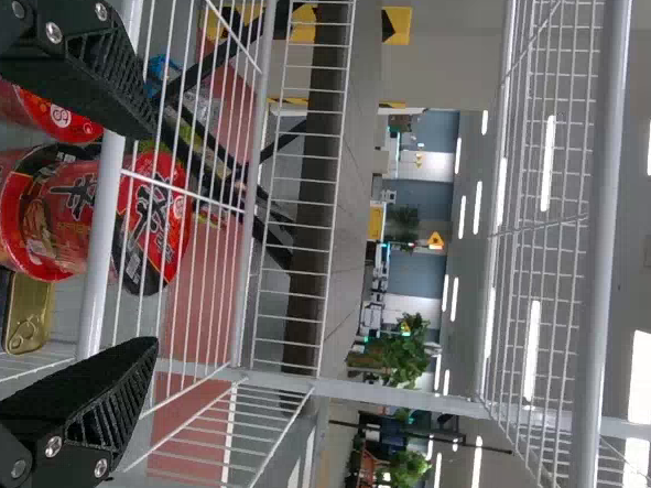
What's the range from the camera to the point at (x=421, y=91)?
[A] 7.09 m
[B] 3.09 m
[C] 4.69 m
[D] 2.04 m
D

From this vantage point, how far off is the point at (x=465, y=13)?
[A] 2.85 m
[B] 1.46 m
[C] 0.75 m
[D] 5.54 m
B

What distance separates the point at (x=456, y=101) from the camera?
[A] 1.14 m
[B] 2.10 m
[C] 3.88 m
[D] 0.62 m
B

